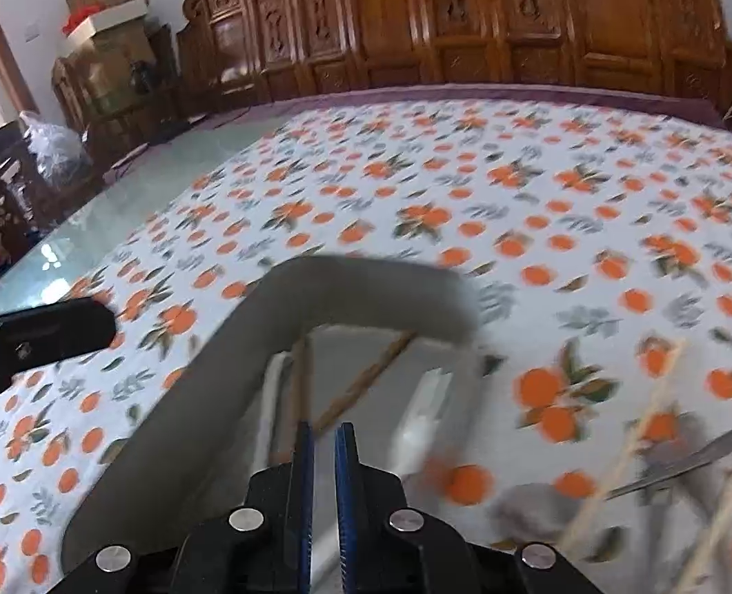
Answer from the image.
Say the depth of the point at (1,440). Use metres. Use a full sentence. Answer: From the lens, the point at (1,440) is about 0.248 metres away.
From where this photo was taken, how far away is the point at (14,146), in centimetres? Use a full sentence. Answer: From the viewpoint of this photo, the point at (14,146) is 88.2 centimetres away.
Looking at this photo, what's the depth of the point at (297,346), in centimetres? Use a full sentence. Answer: The point at (297,346) is at a depth of 25.9 centimetres.
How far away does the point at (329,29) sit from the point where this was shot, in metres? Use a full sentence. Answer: The camera is separated from the point at (329,29) by 1.276 metres.
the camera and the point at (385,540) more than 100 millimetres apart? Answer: No
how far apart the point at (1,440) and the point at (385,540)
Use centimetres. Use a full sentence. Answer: The 3D distance between the point at (1,440) and the point at (385,540) comes to 36.7 centimetres.
